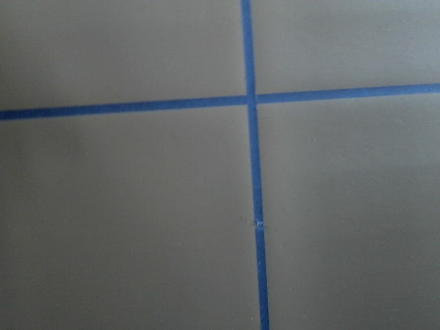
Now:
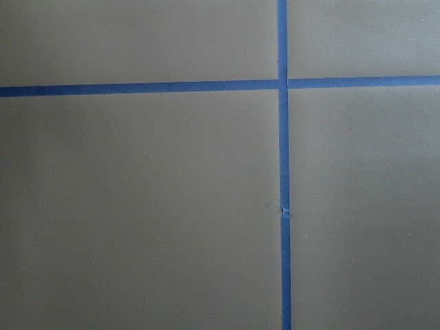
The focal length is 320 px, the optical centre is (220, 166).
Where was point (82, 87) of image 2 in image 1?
[54, 110]
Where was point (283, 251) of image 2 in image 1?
[259, 263]
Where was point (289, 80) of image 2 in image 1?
[257, 95]
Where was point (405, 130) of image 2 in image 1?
[376, 140]
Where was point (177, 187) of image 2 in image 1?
[151, 204]
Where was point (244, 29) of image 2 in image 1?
[211, 47]
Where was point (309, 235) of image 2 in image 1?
[284, 246]
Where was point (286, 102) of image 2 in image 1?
[255, 117]
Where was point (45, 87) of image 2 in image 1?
[18, 112]
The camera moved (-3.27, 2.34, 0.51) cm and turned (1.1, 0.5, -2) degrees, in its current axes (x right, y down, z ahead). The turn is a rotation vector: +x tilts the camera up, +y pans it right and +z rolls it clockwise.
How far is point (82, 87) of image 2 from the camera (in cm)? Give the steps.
In image 1: (54, 110)
Lens distortion: small
Corrected for the turn = (54, 110) rotated by (-1.1, -0.5, 2) degrees = (53, 110)
Shift in x = 53 - 82 = -29 px
Pixels from centre = 53 - 220 = -167 px
Depth = (focal length · move right - pixels from centre · move ahead) / shift = (320 · (-3.27) - (-167) · 0.51) / (-29) = (-1046.4 - (-85.17)) / (-29) = -961.23 / (-29) = 33.1 cm
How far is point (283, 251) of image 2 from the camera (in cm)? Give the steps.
In image 1: (259, 263)
Lens distortion: small
Corrected for the turn = (259, 263) rotated by (-1.1, -0.5, 2) degrees = (253, 271)
Shift in x = 253 - 283 = -30 px
Pixels from centre = 253 - 220 = 33 px
Depth = (focal length · move right - pixels from centre · move ahead) / shift = (320 · (-3.27) - 33 · 0.51) / (-30) = (-1046.4 - 16.83) / (-30) = -1063.23 / (-30) = 35.4 cm
